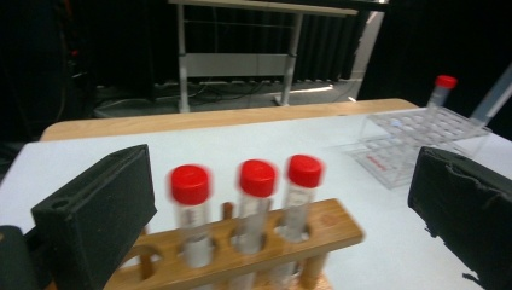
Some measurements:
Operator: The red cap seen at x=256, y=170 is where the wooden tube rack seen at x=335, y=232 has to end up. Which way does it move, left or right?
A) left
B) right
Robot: A
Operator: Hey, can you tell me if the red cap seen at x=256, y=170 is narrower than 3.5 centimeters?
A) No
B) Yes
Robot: B
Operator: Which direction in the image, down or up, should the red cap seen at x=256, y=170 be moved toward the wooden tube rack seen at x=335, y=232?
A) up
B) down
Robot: B
